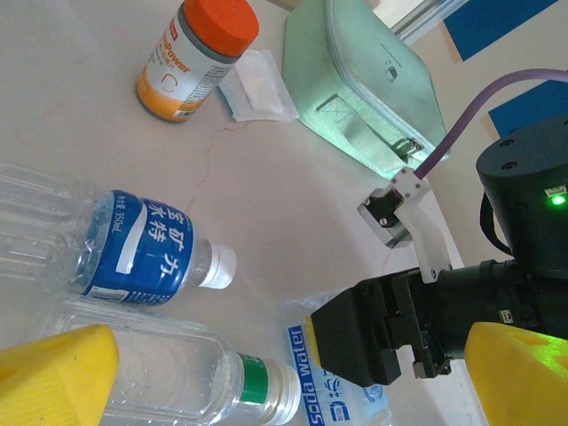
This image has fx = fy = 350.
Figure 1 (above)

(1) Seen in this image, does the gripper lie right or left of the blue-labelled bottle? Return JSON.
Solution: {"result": "right"}
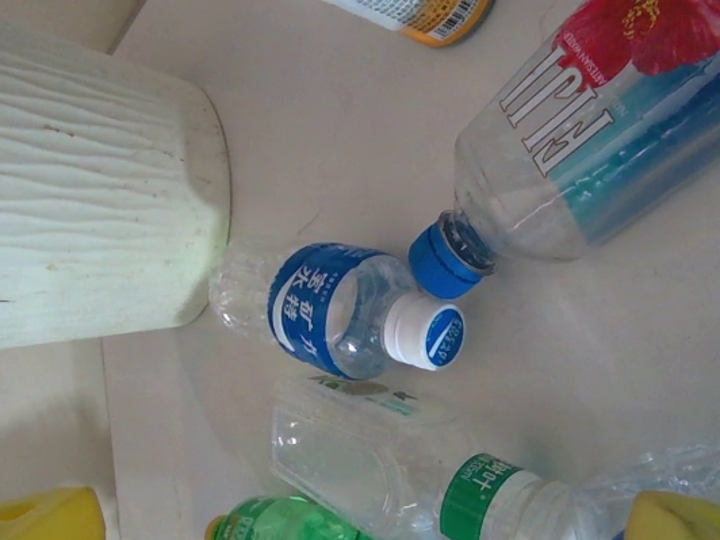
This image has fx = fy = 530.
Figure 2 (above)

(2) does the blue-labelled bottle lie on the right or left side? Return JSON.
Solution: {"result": "right"}
